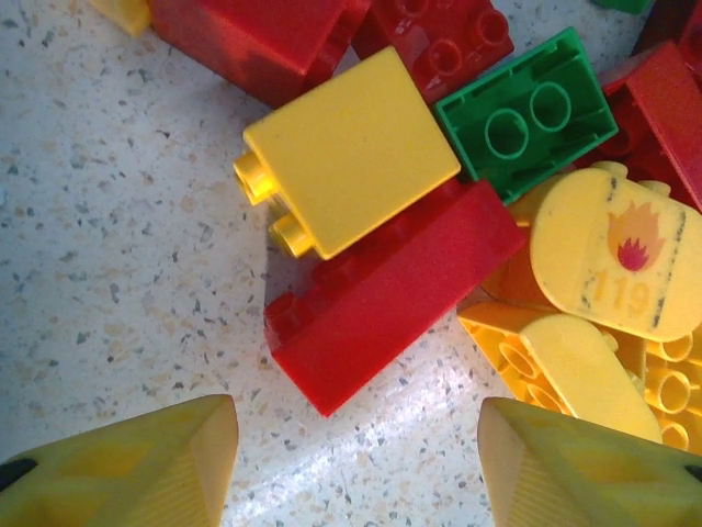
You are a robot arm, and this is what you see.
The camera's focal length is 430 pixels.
Question: Suppose a coordinate system puts the yellow lego at (357, 148) at a higher x than the green brick at (520, 123). Toward which image side, left or right, does x increase?
Answer: Left

Question: A guess about which side of the yellow lego at (357, 148) the green brick at (520, 123) is on turned out incorrect. Which side was guessed, left or right?
Answer: Left

